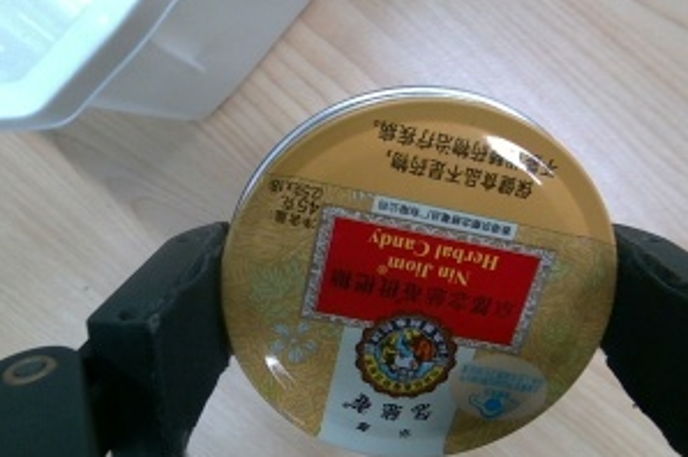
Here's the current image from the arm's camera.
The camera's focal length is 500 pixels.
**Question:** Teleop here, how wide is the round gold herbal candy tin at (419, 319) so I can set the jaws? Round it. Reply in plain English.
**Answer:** Around 2 inches across.

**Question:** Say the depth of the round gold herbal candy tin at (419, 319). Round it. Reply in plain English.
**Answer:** The round gold herbal candy tin at (419, 319) sits about 3 inches away.

